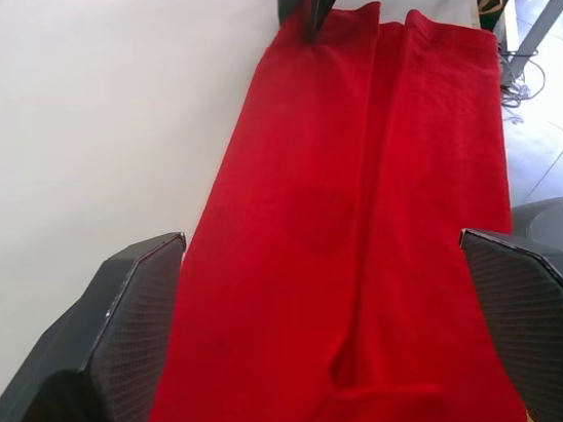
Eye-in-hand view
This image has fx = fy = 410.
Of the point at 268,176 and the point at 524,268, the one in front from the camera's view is the point at 524,268.
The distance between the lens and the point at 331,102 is 25.6 centimeters.
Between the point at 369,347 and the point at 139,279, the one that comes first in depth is the point at 139,279.
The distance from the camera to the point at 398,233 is 20.5 centimeters.
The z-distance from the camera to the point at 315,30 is 29.0 centimeters.
